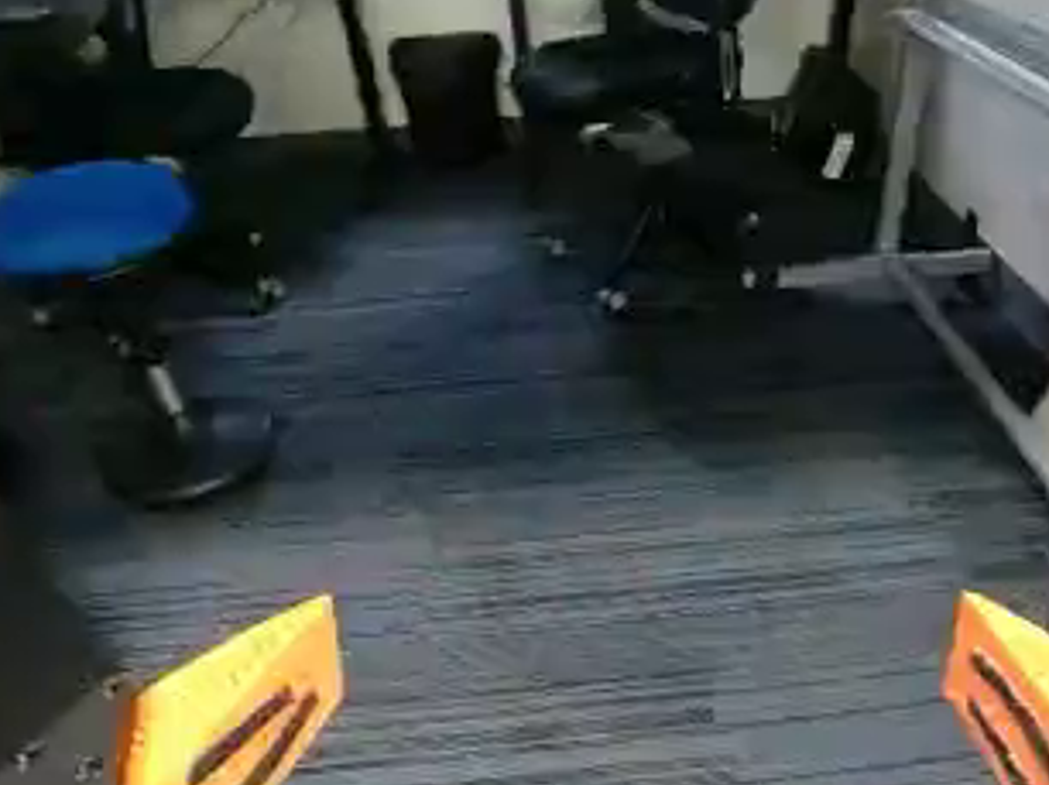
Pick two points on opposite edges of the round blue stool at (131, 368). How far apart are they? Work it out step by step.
Real size ≈ 59.4 cm
Edges: (58, 169), (181, 504)
Apparent size = √((181 - 58)² + (504 - 169)²) = 357 px
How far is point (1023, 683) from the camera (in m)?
0.149
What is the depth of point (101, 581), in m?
1.372
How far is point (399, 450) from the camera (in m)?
1.624
